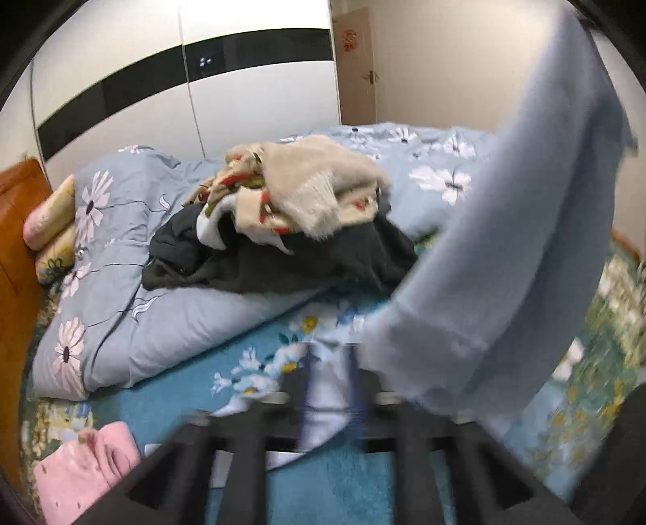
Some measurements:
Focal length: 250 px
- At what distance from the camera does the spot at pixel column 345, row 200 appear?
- Approx. 34.4 centimetres
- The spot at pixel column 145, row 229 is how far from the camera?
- Approx. 53.7 centimetres
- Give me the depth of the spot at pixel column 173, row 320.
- Approx. 33.2 centimetres
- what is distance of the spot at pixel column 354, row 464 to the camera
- Approx. 21.4 centimetres
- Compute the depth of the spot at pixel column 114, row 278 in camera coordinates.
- Approx. 38.4 centimetres
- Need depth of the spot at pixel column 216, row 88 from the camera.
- Approx. 104.3 centimetres
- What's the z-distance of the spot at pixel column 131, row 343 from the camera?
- Approx. 29.3 centimetres
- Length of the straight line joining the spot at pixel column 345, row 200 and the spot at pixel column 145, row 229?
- Approx. 55.9 centimetres
